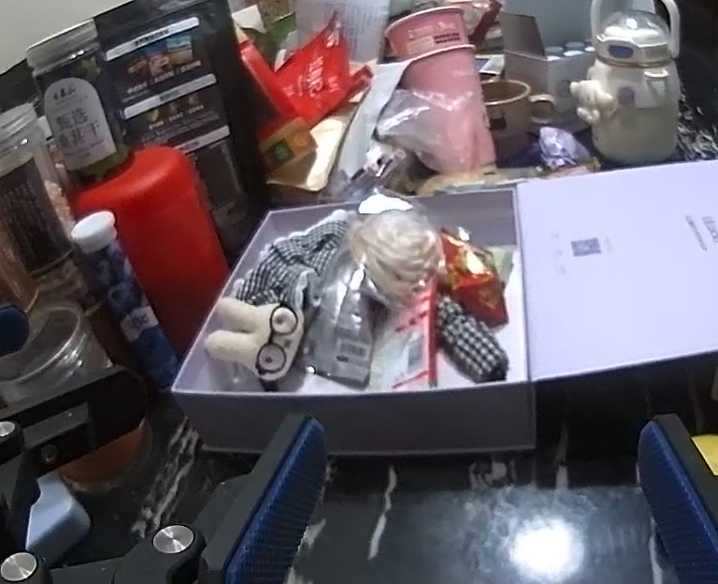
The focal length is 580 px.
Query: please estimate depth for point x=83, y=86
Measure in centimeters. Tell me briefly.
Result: In camera coordinates, point x=83, y=86 has a depth of 36.7 cm.
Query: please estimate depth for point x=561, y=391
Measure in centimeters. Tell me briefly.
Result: In camera coordinates, point x=561, y=391 has a depth of 35.2 cm.
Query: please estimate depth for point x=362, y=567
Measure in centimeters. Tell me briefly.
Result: In camera coordinates, point x=362, y=567 has a depth of 28.9 cm.
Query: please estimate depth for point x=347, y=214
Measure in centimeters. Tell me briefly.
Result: In camera coordinates, point x=347, y=214 has a depth of 44.3 cm.
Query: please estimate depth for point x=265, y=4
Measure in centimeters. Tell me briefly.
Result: In camera coordinates, point x=265, y=4 has a depth of 67.8 cm.
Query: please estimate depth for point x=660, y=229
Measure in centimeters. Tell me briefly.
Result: In camera coordinates, point x=660, y=229 has a depth of 34.8 cm.
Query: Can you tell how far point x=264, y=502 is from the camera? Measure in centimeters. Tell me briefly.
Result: The range from the camera to point x=264, y=502 is 9.6 cm.
